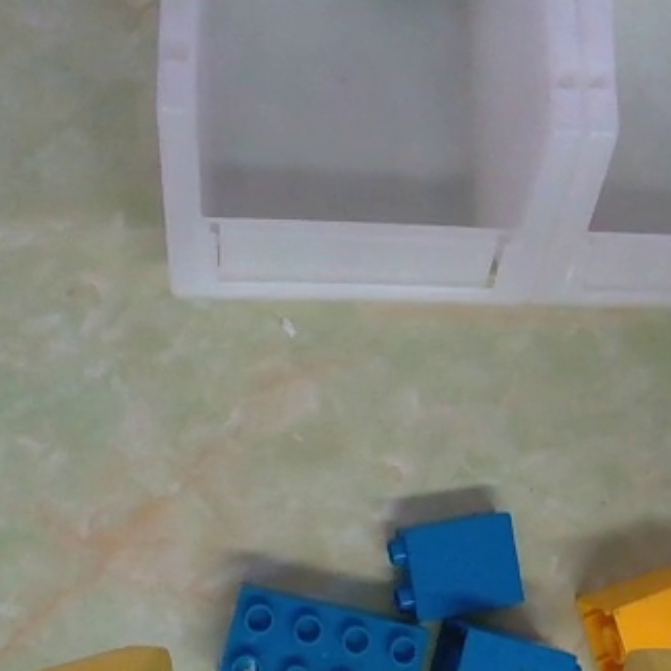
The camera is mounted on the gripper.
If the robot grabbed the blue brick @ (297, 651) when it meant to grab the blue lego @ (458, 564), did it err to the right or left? Left.
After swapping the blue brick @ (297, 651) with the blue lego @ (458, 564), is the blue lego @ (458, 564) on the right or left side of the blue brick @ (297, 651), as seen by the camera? Left.
